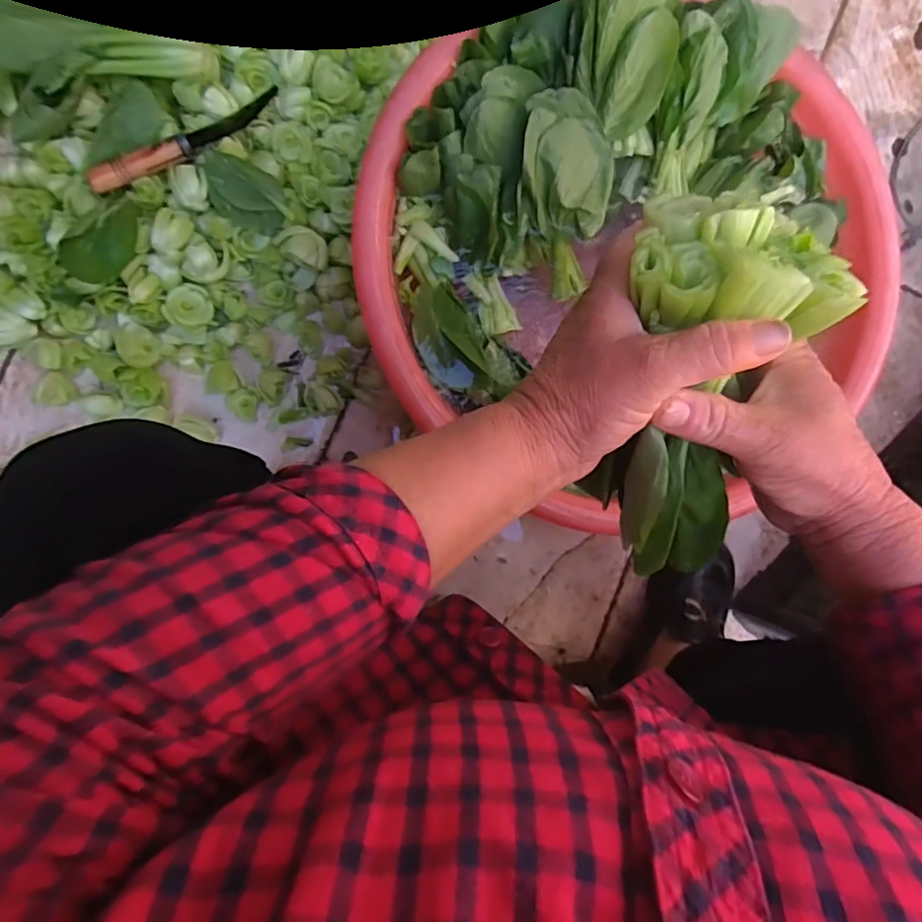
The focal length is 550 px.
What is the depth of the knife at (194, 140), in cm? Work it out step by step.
Edge pixels: (85, 180), (277, 94)
Actual size parallel to the image plane ≈ 21.7 cm
Apparent size = sqrt((277 - 85)^2 + (180 - 94)^2) = 210 px
Depth = focal length * actual size / apparent size = 550 * 21.7 / 210 = 56.8 cm
